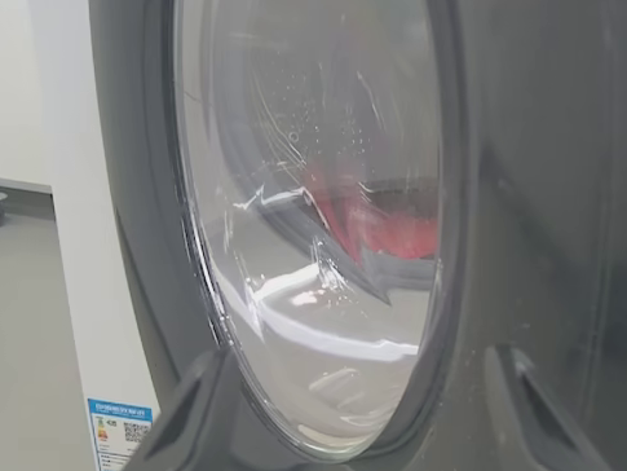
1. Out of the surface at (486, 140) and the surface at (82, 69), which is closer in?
the surface at (486, 140)
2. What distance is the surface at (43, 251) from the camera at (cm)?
93.7 cm
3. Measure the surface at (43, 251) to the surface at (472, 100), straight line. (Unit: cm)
91.4 cm
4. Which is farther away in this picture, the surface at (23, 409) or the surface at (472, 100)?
the surface at (23, 409)
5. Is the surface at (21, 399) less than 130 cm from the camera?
yep
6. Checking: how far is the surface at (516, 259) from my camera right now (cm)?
12.6 cm
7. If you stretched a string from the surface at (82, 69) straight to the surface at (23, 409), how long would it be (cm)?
41.1 cm
